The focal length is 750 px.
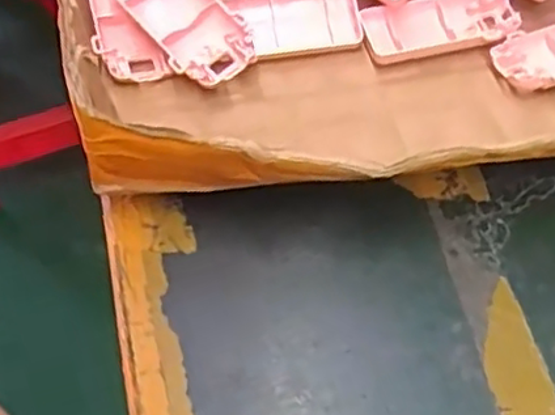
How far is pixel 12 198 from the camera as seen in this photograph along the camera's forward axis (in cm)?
125.4

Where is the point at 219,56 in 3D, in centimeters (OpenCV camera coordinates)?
(-3.4, -8.9, 45.0)

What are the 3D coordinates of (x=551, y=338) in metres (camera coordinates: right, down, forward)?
(0.139, 0.066, 0.371)

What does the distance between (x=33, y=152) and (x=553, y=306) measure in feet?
3.121

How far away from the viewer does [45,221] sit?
126.9cm

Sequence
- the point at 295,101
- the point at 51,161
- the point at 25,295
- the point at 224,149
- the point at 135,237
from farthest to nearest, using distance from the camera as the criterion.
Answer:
the point at 25,295 → the point at 51,161 → the point at 295,101 → the point at 135,237 → the point at 224,149

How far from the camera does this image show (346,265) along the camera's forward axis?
396 millimetres

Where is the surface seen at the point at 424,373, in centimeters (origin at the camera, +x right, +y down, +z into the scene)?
(7.3, 8.2, 36.5)

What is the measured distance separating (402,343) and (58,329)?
108.9 centimetres

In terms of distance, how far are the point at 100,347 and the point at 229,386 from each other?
1.047 meters

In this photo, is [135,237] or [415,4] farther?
[415,4]

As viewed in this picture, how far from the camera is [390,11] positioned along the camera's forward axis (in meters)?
0.468

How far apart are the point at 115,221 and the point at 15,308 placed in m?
1.022

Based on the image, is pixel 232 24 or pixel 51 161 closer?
pixel 232 24

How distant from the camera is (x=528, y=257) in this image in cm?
39.6

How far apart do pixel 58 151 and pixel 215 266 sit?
83.4 cm

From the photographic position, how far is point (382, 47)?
0.461 metres

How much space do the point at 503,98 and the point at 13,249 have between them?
105.5 centimetres

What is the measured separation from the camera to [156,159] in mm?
371

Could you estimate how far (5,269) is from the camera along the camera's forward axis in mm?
1325

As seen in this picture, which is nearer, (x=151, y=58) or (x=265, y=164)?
(x=265, y=164)

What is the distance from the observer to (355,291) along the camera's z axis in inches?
15.28

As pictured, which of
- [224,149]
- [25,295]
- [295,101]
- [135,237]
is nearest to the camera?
[224,149]
